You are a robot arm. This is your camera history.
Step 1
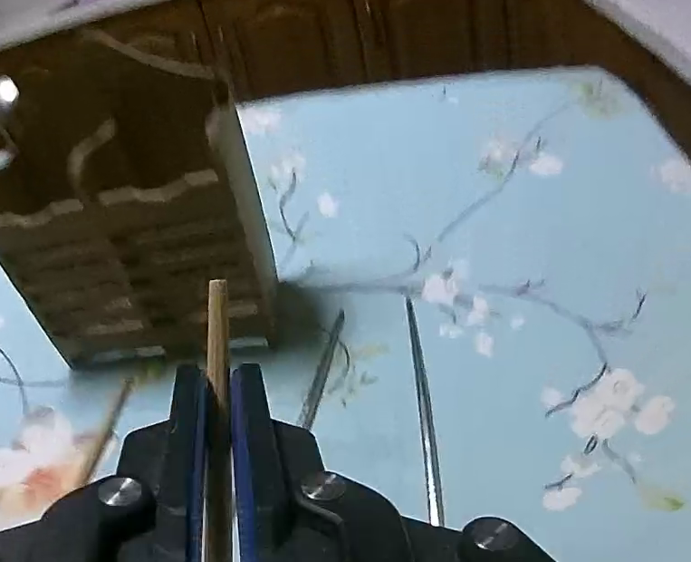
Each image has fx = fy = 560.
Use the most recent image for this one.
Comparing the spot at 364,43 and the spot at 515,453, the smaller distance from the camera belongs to the spot at 515,453.
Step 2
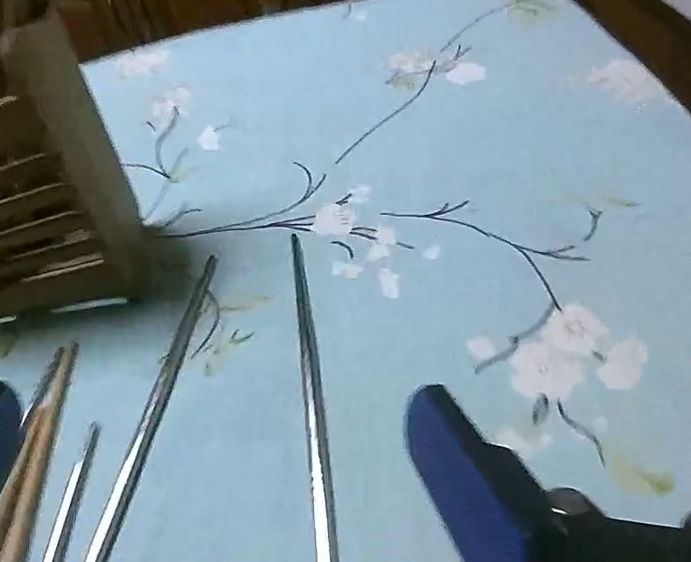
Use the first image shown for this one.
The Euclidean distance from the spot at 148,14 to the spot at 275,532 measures 134.4cm.
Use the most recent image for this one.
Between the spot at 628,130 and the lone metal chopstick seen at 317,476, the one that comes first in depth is the lone metal chopstick seen at 317,476.
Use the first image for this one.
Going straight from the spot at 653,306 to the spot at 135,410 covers 31.0cm.
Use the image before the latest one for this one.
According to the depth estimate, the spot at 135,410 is 29.8cm from the camera.
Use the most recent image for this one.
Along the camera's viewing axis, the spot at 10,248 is 21.8cm out.
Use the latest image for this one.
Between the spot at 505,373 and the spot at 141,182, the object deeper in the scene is the spot at 141,182.
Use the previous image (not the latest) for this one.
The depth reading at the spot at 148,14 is 115.5cm.
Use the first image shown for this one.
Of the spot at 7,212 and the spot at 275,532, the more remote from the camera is the spot at 7,212.
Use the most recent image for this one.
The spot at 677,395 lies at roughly 17.9cm from the camera.
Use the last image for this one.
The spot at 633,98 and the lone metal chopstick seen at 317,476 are 28.9cm apart.
